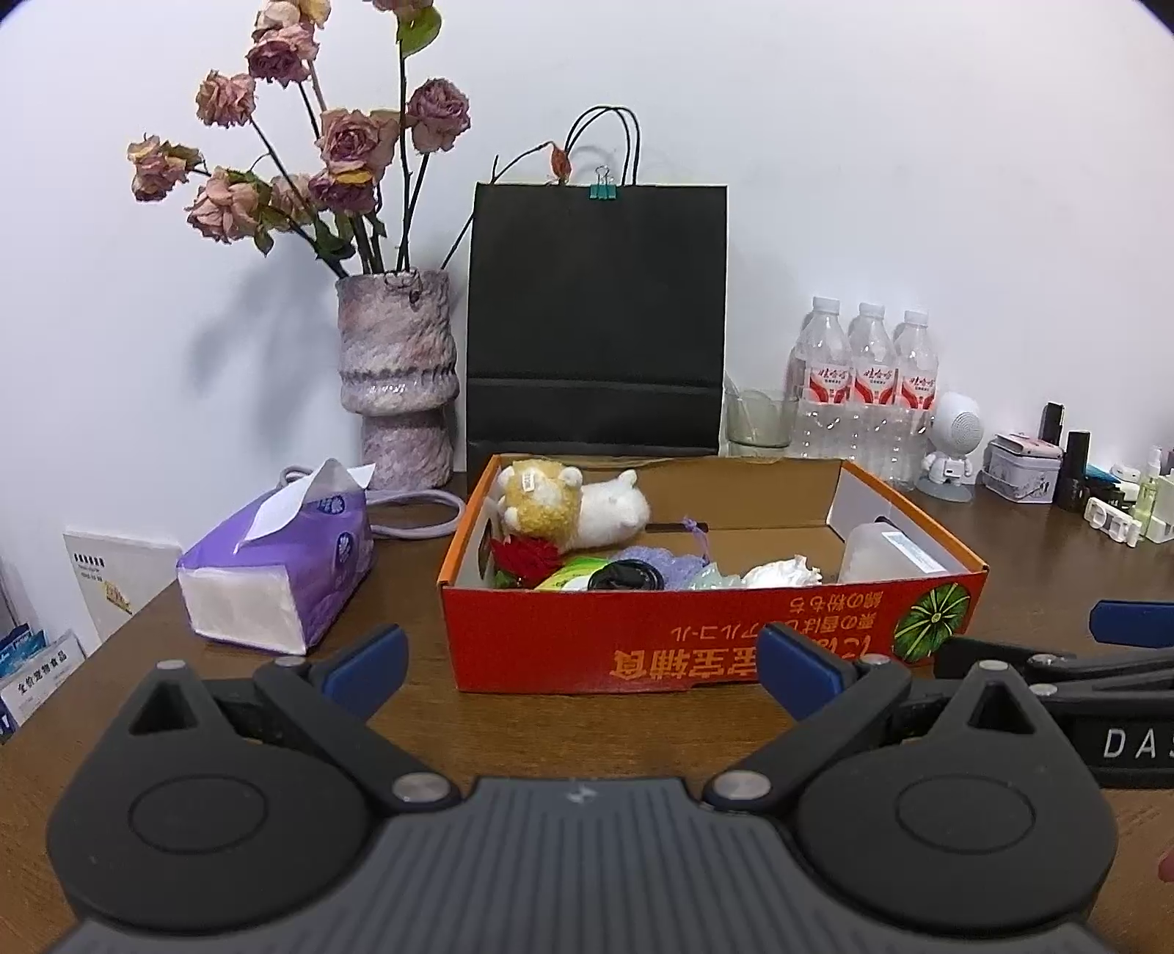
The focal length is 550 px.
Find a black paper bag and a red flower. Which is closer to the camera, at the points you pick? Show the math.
Black paper bag: at (596, 315), depth ≈ 50.8 cm
Red flower: at (524, 558), depth ≈ 37.4 cm
Comparison: 37.4 < 50.8
Closer to the camera: red flower
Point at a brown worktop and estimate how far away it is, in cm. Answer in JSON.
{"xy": [411, 704], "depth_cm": 27.9}
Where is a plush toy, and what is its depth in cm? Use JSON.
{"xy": [569, 506], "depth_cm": 37.6}
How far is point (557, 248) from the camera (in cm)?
49.2
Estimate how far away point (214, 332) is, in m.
0.63
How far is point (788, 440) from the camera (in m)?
0.59
